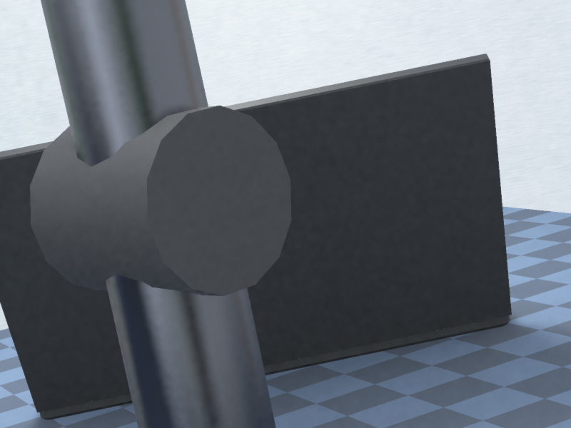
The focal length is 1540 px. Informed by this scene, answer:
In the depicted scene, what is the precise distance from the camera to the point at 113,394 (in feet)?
3.21

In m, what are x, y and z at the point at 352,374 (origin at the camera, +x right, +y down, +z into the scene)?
(0.041, 0.099, 0.946)

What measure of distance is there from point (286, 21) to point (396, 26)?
0.24 m

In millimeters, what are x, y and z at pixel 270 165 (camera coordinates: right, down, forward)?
(-6, -20, 627)

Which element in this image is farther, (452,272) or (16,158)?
(452,272)

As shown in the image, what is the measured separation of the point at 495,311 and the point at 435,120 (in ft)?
0.50

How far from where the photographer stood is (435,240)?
943mm

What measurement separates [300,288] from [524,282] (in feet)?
0.71

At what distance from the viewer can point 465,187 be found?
0.92 meters

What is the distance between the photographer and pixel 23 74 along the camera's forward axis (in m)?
3.35

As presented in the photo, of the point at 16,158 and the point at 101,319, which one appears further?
the point at 101,319

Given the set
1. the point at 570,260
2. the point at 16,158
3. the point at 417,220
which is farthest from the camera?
the point at 570,260

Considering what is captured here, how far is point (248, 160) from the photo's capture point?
2.034 ft

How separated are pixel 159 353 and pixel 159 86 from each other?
4.23 inches

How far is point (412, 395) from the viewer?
877 millimetres

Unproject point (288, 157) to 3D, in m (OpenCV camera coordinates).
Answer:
(0.002, -0.033, 0.894)

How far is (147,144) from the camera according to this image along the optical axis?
59.6 cm

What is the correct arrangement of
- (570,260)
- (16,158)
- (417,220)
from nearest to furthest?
1. (16,158)
2. (417,220)
3. (570,260)

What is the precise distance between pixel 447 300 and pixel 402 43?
7.876ft

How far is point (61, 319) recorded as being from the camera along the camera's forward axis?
0.94 meters

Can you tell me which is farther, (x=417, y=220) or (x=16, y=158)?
(x=417, y=220)

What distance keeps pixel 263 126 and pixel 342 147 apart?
0.05 meters

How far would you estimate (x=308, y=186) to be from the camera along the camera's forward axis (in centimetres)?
90.8
